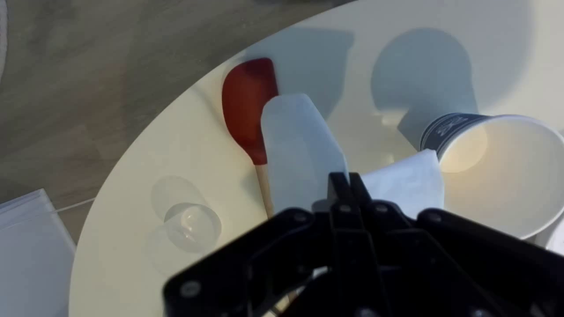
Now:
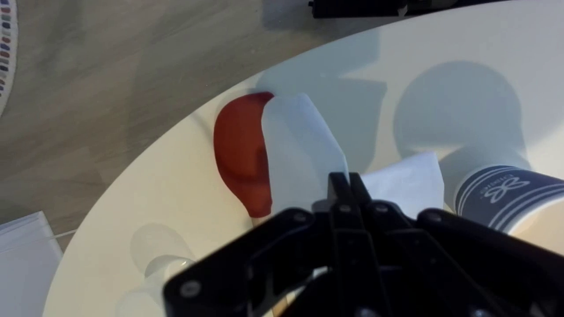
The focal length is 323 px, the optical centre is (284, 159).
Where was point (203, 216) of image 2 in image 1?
[213, 167]
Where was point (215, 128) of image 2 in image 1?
[222, 93]
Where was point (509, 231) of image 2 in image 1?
[446, 149]
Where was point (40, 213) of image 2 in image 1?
[41, 190]
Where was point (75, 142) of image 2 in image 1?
[71, 120]
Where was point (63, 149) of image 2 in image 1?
[60, 127]
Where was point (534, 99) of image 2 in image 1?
[481, 58]
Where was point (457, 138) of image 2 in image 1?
[421, 93]
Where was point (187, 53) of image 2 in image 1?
[179, 28]
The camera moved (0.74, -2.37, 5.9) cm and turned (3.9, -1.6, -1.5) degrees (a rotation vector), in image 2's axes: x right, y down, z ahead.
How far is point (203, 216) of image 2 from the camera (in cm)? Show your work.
Match in image 1: (213, 167)
Lens distortion: small
Corrected for the turn = (213, 167) rotated by (-3.9, 1.6, 1.5) degrees = (222, 187)
Disparity in y = 187 - 216 = -29 px
Pixels from centre = 187 - 159 = 28 px
Depth = (focal length × move down - pixels from centre × move ahead) / disparity = (323 × (-2.37) - 28 × 5.9) / (-29) = (-765.51 - 165.2) / (-29) = -930.71 / (-29) = 32.1 cm
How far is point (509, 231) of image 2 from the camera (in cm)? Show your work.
Match in image 1: (446, 149)
Lens distortion: small
Corrected for the turn = (446, 149) rotated by (-3.9, 1.6, 1.5) degrees = (457, 175)
Disparity in y = 175 - 231 = -56 px
Pixels from centre = 175 - 159 = 16 px
Depth = (focal length × move down - pixels from centre × move ahead) / disparity = (323 × (-2.37) - 16 × 5.9) / (-56) = (-765.51 - 94.4) / (-56) = -859.91 / (-56) = 15.4 cm
